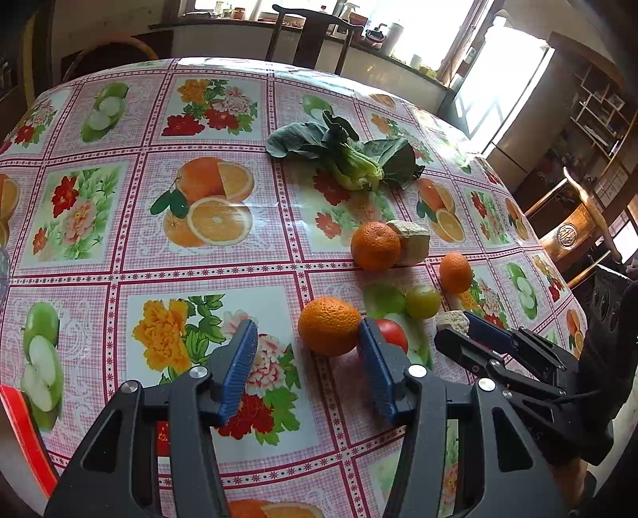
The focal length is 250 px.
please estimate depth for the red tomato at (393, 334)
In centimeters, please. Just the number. 12.8
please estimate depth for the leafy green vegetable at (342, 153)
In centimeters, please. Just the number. 20.9
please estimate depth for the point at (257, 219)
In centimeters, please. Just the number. 17.5
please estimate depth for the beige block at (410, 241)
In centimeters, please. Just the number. 17.1
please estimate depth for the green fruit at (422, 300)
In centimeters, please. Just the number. 15.6
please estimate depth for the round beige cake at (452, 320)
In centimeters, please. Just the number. 15.8
